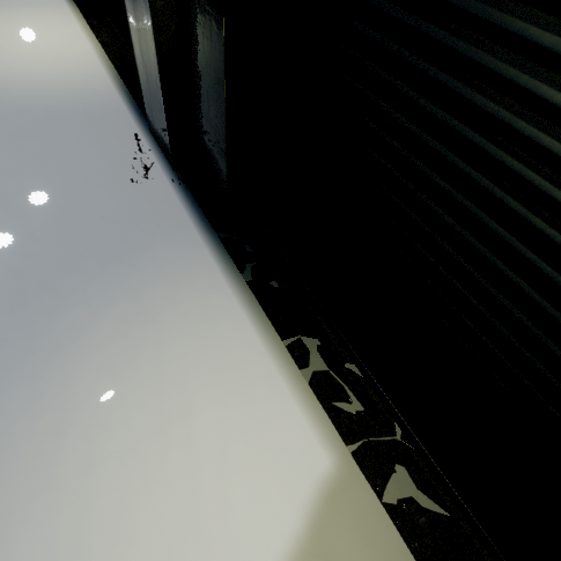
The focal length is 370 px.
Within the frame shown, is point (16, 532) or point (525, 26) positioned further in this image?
point (16, 532)

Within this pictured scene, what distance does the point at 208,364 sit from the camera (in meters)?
2.96

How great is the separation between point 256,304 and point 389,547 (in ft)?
6.31

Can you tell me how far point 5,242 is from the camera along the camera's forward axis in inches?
99.0

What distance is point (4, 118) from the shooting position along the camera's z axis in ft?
15.2

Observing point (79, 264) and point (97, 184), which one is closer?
point (79, 264)

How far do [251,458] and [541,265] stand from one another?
2105mm

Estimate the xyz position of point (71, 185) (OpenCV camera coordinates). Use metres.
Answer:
(-2.24, -1.03, 4.01)

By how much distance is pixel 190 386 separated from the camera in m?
2.85

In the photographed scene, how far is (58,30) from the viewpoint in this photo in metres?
6.34

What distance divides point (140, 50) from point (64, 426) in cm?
354

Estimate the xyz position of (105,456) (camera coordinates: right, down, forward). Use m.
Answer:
(-1.12, 1.12, 2.54)

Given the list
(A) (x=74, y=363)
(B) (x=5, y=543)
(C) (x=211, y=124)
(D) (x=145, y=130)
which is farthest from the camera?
(D) (x=145, y=130)

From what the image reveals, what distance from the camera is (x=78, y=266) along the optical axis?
3.39 m

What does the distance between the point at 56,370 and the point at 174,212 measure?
1822 millimetres

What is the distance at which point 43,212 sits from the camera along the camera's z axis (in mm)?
3743

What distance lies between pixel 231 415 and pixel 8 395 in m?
1.53

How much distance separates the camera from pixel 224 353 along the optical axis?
3.03 m

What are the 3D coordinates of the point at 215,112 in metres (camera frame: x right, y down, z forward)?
(-0.55, -1.44, 3.10)

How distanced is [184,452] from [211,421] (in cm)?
25

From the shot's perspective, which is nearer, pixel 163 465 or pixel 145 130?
pixel 163 465

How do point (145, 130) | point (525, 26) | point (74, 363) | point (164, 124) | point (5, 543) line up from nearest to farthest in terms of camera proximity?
point (525, 26)
point (5, 543)
point (74, 363)
point (164, 124)
point (145, 130)

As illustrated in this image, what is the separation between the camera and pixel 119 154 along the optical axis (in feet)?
14.5
